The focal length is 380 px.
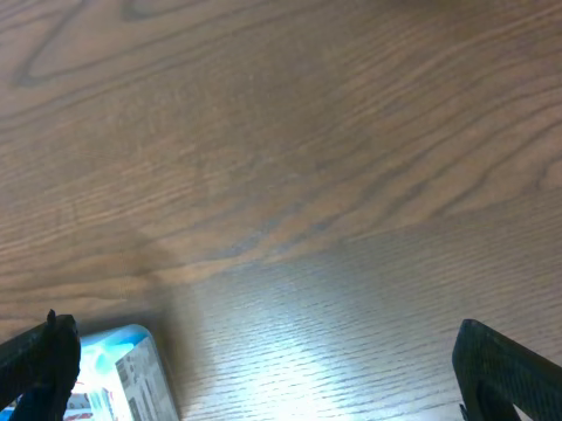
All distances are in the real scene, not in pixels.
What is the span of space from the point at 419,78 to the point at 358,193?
0.327 ft

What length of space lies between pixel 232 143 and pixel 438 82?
17.1 cm

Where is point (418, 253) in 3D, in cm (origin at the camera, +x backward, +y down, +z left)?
(-30.4, 3.4, -10.8)

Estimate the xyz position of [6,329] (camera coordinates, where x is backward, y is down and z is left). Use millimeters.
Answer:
(-394, 128, 296)

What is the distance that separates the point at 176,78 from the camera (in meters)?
0.34

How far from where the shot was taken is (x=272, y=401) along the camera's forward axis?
0.34m

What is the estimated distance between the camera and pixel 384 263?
310 mm

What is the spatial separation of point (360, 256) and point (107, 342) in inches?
9.27

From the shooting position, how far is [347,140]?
31.0 centimetres

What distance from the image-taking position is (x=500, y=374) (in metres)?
0.08

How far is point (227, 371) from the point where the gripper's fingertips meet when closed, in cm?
27.6

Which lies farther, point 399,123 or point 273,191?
point 273,191

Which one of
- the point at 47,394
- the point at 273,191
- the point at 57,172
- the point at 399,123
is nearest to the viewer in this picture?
the point at 47,394

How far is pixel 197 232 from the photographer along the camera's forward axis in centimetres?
34.2

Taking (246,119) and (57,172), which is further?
(57,172)

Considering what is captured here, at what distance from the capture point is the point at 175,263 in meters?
0.35

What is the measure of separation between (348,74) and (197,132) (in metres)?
0.14

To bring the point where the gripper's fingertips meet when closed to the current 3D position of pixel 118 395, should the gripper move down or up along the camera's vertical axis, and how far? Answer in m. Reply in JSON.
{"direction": "down", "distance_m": 0.116}

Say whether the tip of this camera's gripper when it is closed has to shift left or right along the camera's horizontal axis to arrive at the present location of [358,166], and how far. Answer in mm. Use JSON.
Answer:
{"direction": "right", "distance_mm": 67}

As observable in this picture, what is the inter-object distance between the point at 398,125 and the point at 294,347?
8.04 inches

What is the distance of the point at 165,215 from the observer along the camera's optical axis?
34.8 centimetres

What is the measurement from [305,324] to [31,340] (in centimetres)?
27.0

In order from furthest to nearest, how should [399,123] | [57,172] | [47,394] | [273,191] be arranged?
[57,172] > [273,191] > [399,123] > [47,394]

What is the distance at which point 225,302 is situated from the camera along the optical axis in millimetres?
340

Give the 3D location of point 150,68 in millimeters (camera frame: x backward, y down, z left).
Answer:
(-342, -131, 120)

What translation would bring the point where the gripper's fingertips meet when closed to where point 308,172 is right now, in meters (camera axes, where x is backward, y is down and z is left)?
(-0.223, -0.066, -0.027)
